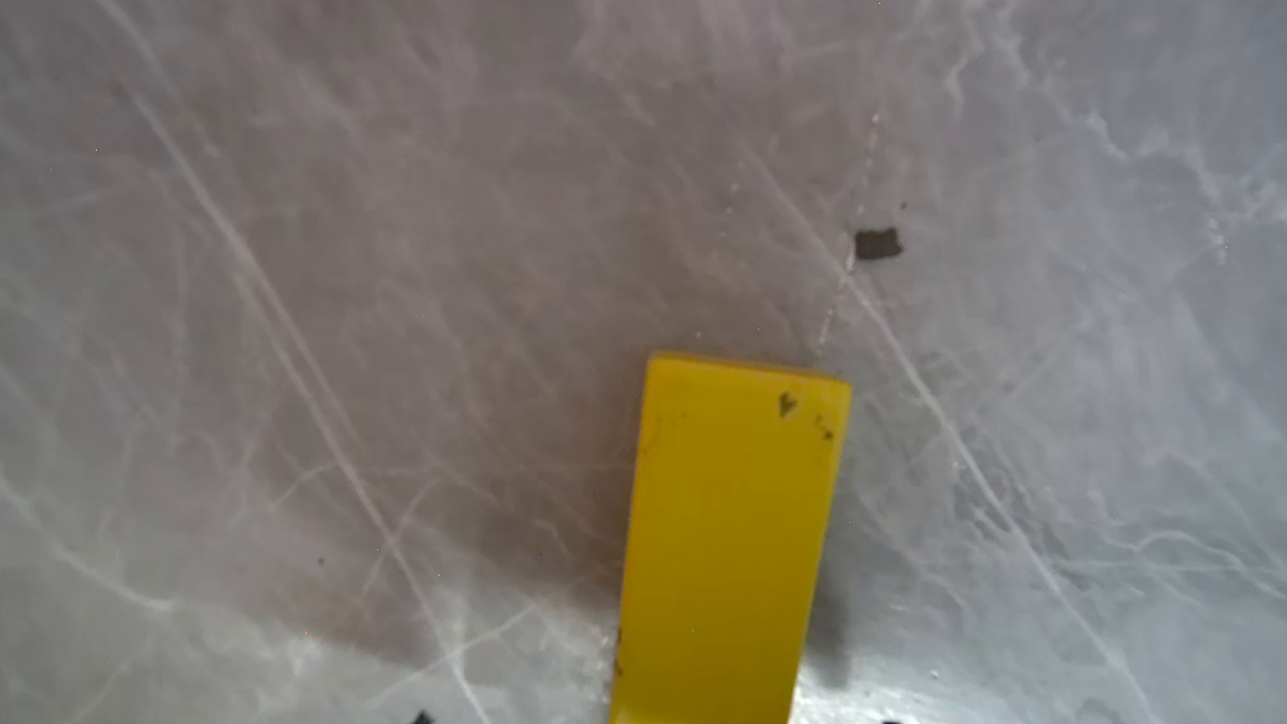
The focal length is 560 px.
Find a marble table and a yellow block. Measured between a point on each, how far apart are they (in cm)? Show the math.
Marble table: pixel (217, 292), depth ~ 9.4 cm
Yellow block: pixel (725, 606), depth ~ 8.8 cm
Offset in the image plane ~ 9.6 cm
Depth offset = 9.4 - 8.8 = 0.6 cm
Total distance = sqrt(offset in the image plane**2 + depth offset**2) = sqrt(9.6**2 + 0.6**2) = 9.6 cm
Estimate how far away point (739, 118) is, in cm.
8.5
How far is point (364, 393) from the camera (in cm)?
9.6
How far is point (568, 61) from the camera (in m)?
0.084
